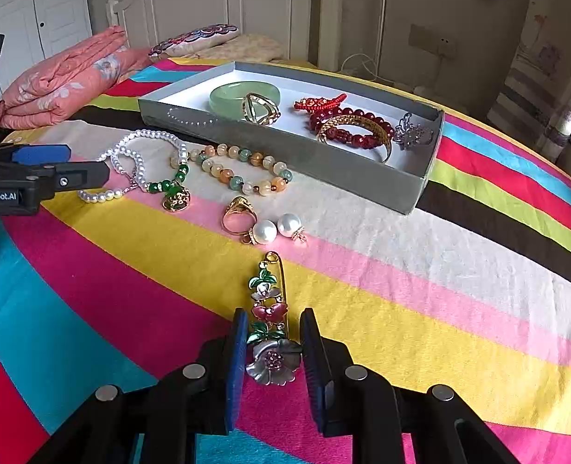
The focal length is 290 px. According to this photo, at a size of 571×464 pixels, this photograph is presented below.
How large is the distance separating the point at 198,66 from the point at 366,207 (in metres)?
0.463

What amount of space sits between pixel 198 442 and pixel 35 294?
0.143m

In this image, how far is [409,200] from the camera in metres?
0.174

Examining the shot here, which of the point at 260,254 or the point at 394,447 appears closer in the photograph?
the point at 394,447

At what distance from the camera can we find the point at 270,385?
11.0 centimetres

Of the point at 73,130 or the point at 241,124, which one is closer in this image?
the point at 241,124

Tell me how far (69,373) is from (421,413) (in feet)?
0.510

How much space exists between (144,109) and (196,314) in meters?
0.242

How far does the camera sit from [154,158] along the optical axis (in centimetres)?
22.9

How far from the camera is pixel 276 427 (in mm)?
97

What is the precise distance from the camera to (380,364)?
0.117 metres

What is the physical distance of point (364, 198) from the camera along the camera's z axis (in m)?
0.194

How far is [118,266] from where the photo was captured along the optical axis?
14.9cm

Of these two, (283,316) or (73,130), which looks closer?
(283,316)

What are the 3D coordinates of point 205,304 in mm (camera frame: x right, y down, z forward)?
(-40, 36, 136)

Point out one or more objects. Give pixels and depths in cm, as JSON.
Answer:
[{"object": "striped bedspread", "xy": [432, 294], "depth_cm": 14.2}, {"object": "flower brooch", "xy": [272, 336], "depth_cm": 11.2}]

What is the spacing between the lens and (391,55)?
34.26 inches

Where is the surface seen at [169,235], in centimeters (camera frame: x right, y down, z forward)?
(-7.1, 0.2, 16.6)
